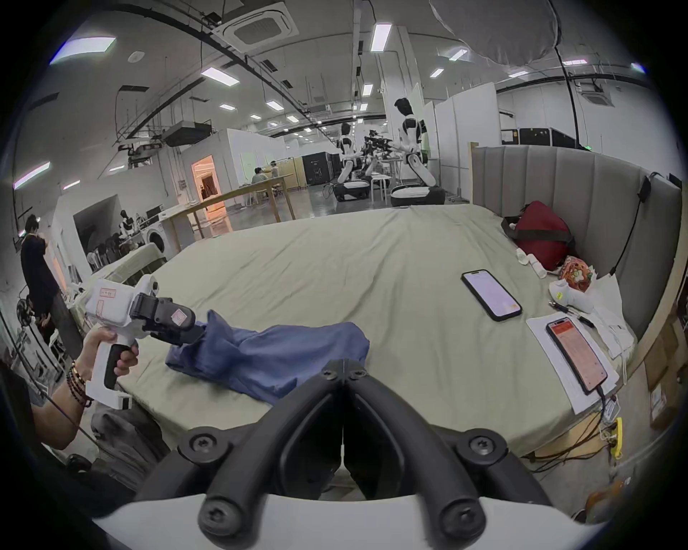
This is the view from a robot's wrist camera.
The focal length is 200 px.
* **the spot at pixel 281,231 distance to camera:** 102.3cm
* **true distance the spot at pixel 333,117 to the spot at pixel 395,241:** 902.9cm
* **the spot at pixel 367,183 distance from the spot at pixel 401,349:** 383.7cm
